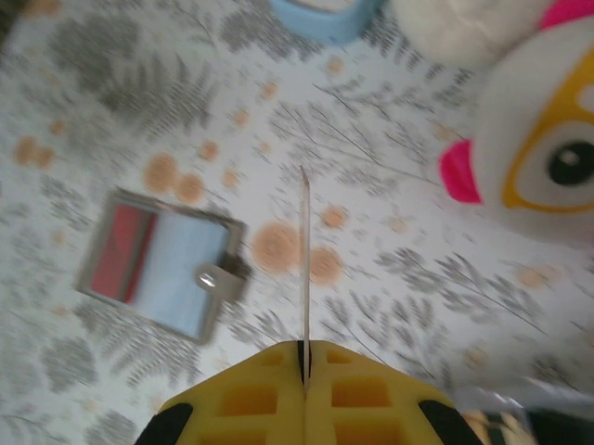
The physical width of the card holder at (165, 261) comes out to 4.1 inches.
